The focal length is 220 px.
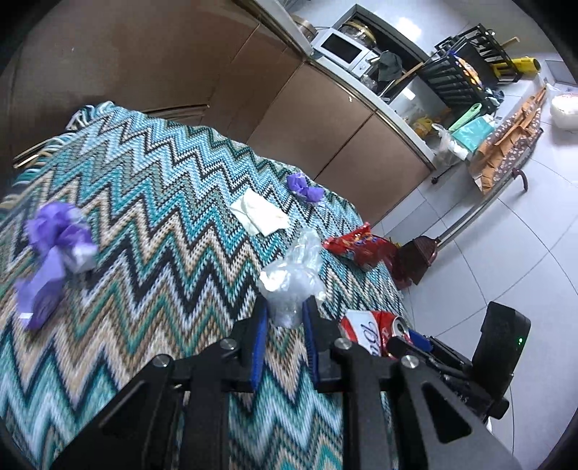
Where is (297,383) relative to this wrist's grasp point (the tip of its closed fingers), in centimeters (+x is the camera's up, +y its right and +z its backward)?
(-9.2, 1.1, -4.1)

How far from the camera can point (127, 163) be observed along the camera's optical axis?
0.651 feet

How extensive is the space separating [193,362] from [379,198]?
1.29 metres

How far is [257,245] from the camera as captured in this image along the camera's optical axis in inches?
9.93

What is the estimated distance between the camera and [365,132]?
1.00 metres

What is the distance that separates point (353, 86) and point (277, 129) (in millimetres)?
479

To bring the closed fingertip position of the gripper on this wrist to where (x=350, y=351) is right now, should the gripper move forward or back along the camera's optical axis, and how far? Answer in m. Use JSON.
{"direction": "back", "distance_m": 0.056}

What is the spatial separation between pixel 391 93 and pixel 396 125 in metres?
0.61

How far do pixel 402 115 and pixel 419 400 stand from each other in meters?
1.77

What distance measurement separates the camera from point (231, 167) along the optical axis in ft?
1.04

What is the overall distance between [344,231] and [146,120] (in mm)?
405

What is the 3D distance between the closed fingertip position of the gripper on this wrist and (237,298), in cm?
8.0

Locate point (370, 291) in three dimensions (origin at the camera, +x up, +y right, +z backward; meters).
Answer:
(-0.078, 0.138, -0.338)

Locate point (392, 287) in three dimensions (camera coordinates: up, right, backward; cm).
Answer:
(-8.7, 21.0, -39.5)

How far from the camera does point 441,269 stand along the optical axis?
779mm

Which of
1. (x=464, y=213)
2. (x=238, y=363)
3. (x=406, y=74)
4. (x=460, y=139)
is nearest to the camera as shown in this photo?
(x=238, y=363)

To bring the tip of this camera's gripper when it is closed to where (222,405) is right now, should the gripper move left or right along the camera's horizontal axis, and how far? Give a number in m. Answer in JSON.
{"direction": "left", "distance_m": 0.019}

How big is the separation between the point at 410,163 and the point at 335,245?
101.0 cm

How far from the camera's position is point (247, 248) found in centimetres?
24.1

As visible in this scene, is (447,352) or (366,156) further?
(366,156)

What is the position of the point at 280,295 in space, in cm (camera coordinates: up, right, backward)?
(-2.8, -0.3, -11.6)

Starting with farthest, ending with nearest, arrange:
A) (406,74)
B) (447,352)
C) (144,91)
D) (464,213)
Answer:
(406,74), (464,213), (144,91), (447,352)

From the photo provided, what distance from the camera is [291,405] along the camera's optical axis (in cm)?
15.4

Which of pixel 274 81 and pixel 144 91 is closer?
pixel 144 91

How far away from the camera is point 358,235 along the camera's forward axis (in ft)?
1.12

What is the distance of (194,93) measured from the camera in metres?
0.46

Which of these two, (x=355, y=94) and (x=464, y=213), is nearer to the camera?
(x=464, y=213)
